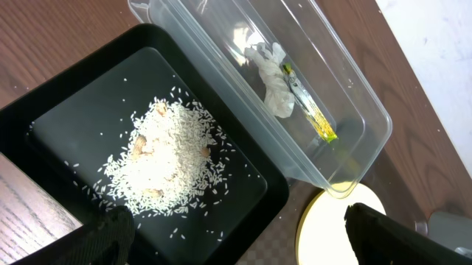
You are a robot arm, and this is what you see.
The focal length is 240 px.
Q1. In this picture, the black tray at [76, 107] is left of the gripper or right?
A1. That's left.

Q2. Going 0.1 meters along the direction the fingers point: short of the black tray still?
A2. yes

